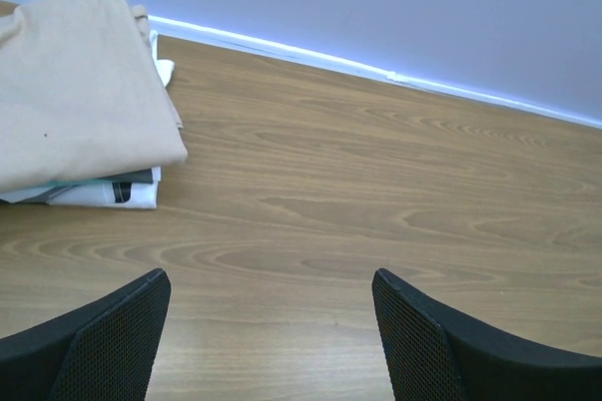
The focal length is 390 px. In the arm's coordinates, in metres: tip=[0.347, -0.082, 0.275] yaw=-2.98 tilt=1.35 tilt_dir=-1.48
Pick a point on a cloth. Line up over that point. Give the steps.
Cloth: at (68, 104)
Going straight down, the gripper lands at: (204, 365)
Error right in the picture ≈ -0.147 m
Error up in the picture ≈ 0.201 m
Picture right, in the arm's axes = (cos(yaw), sin(yaw)) = (cos(-2.98), sin(-2.98)) = (-0.987, -0.161)
Picture up, in the arm's axes = (-sin(yaw), cos(yaw)) = (0.161, -0.987)
Move = error right · picture right + error up · picture up = -0.147 · (-0.987, -0.161) + 0.201 · (0.161, -0.987) = (0.177, -0.175) m
Target = tip + move = (0.347, -0.082) + (0.177, -0.175) = (0.524, -0.257) m
Length of the move = √(0.177² + (-0.175)²) = 0.249 m
Lined up to begin with (within 0.02 m)? 0.249 ≥ 0.02, so no
